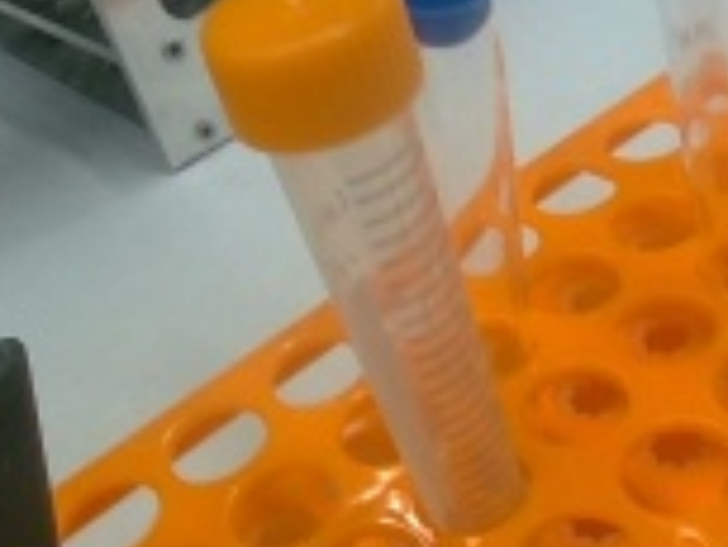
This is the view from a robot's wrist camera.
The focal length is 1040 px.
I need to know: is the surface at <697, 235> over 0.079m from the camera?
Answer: Yes.
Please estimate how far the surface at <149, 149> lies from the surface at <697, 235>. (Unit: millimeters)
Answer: 245mm.
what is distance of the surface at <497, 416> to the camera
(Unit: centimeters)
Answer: 14.4cm.
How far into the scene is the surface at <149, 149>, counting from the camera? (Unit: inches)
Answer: 15.4in.
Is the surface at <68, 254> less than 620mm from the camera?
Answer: Yes.
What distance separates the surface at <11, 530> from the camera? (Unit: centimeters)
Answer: 8.5cm.
